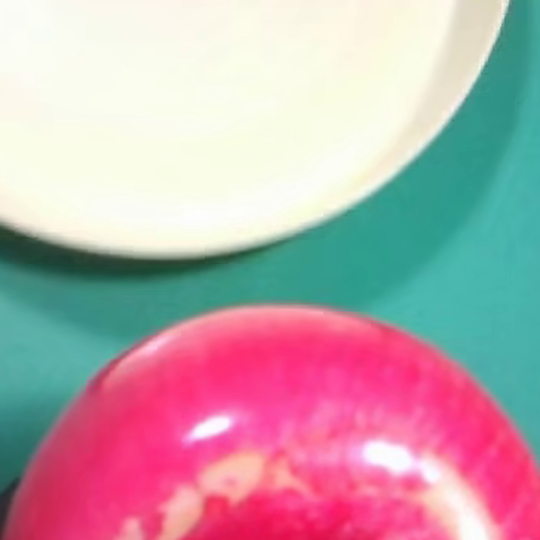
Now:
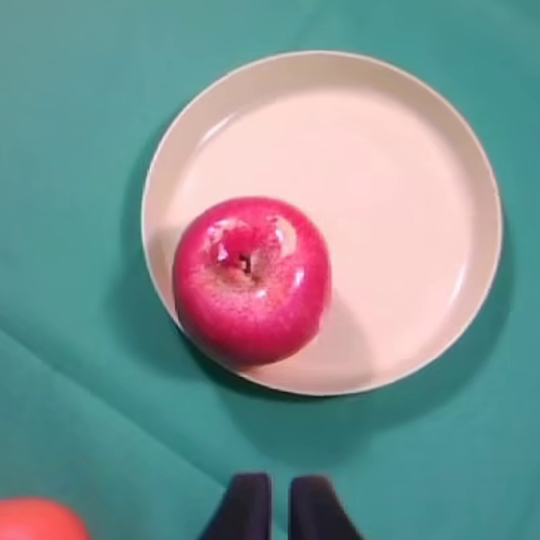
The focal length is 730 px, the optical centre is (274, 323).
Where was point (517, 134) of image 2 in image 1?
out of view
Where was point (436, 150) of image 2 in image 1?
out of view
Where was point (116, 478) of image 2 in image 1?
out of view
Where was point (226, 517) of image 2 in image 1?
on the gripper
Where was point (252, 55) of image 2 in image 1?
out of view
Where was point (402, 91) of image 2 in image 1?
out of view
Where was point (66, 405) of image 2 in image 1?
out of view
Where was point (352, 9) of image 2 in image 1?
out of view
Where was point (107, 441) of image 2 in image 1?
out of view
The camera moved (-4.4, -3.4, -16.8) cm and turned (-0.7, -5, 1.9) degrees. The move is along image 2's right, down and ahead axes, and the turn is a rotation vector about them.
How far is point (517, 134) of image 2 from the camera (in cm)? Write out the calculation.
In image 1: out of view, so can't triangulate
Estimated depth ≈ 40.5 cm
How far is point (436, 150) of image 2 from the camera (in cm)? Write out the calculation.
In image 1: out of view, so can't triangulate
Estimated depth ≈ 39.6 cm
